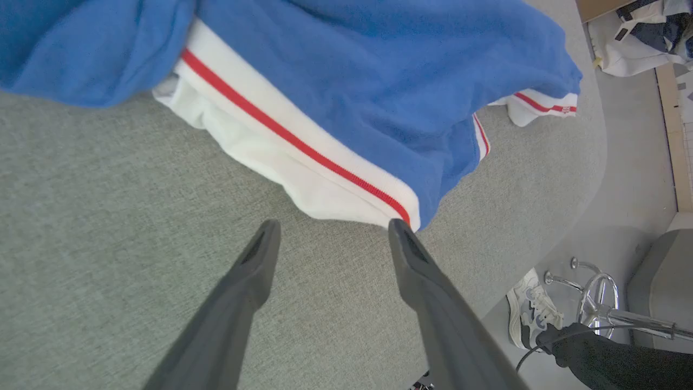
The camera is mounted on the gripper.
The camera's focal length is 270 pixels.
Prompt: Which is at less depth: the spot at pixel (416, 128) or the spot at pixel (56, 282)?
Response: The spot at pixel (56, 282).

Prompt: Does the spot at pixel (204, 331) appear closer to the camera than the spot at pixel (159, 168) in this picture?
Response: Yes.

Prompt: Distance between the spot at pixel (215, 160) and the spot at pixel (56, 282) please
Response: 0.081 meters.

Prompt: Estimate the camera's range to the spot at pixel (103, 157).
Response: 0.109 meters.

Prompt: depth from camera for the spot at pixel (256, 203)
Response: 0.139 meters.

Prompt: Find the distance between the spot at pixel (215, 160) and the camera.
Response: 0.130 meters.

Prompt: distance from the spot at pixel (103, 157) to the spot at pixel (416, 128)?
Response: 0.153 meters.

